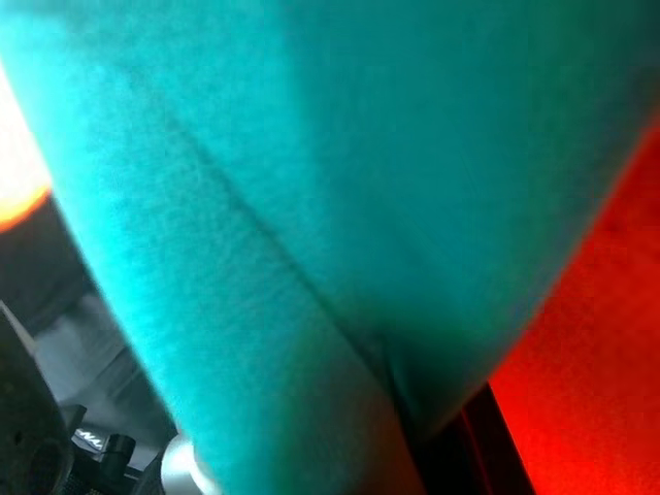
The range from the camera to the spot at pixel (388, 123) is 6 centimetres.
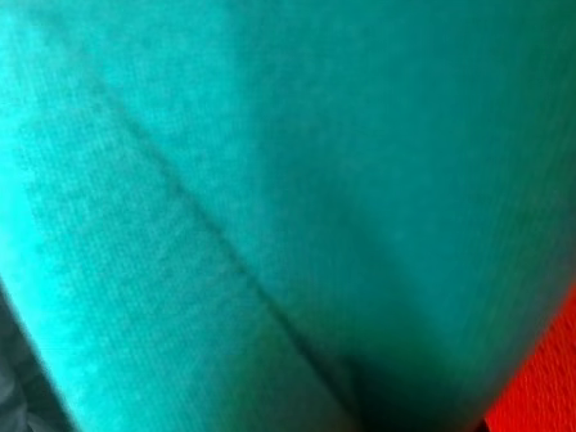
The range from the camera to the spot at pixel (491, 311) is 6 centimetres.
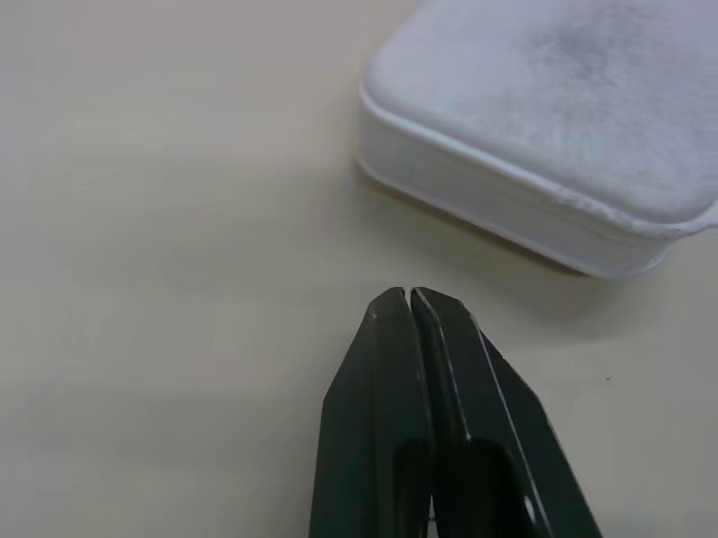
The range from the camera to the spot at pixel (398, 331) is 7 centimetres.
